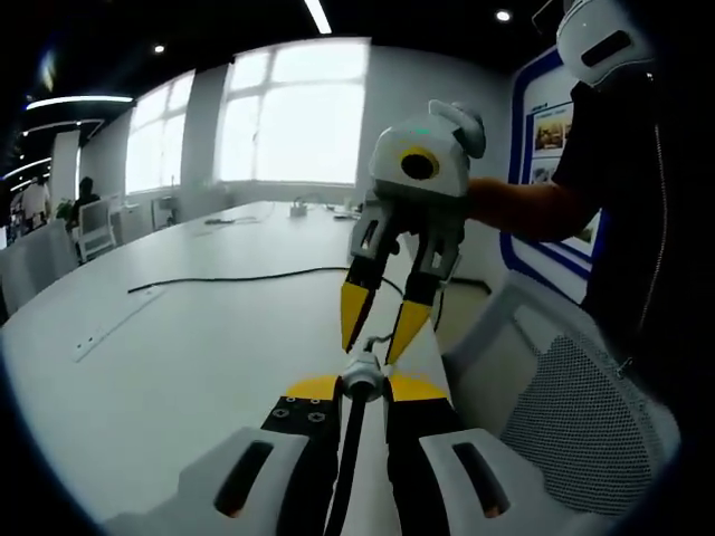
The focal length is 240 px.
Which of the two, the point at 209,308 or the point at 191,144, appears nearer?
the point at 209,308

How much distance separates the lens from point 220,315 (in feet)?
1.200

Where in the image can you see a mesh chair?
(581, 429)

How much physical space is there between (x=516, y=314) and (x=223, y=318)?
45.3cm

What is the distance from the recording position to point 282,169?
224.4 centimetres

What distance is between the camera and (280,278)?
1.751 ft

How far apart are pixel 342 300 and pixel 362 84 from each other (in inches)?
100.07

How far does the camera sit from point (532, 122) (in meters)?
1.376

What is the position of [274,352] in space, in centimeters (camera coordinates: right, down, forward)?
(-12.4, 11.7, 30.7)

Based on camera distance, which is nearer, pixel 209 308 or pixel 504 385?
pixel 504 385

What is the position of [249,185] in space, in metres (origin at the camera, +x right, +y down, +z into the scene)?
(-1.256, -0.949, 2.325)

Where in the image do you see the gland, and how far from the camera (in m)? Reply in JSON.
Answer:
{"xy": [363, 381], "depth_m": 0.110}

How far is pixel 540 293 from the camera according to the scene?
0.220 metres

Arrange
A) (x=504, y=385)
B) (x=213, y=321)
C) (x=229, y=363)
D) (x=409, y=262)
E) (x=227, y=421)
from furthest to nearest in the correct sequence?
1. (x=409, y=262)
2. (x=213, y=321)
3. (x=229, y=363)
4. (x=504, y=385)
5. (x=227, y=421)

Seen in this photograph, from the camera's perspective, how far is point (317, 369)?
0.290 meters

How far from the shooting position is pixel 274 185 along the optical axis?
2304 mm

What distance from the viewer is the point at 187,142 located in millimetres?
2066

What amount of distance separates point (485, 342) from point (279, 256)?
582mm

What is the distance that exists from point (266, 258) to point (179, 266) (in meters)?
0.272
